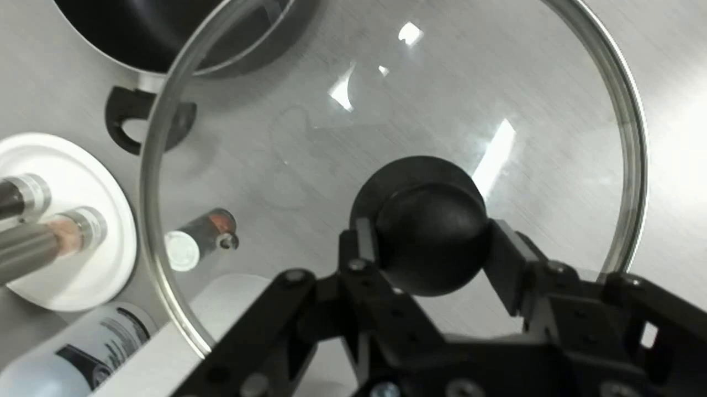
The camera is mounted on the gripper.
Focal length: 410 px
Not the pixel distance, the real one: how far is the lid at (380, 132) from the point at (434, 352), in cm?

36.5 centimetres or so.

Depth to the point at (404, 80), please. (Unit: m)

Its depth is about 0.418 metres.

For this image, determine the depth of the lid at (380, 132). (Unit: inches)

About 17.1 inches.

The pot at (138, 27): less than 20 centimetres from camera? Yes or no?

no

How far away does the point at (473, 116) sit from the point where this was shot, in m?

The depth is 0.415 metres.

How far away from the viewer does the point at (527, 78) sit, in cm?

Close to 39.9 centimetres.

